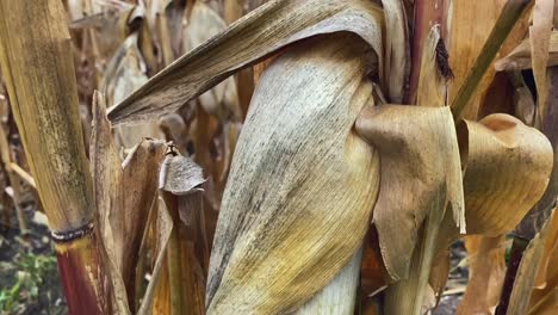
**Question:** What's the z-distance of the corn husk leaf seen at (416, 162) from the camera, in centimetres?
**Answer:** 50.7 centimetres

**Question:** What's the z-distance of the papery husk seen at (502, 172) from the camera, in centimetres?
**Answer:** 52.5 centimetres

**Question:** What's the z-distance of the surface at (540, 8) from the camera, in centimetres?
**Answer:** 54.0 centimetres

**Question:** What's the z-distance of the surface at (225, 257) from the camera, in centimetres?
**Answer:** 53.2 centimetres

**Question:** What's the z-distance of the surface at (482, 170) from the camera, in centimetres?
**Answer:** 52.3 centimetres

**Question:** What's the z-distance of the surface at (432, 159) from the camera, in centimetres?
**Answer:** 50.5 centimetres

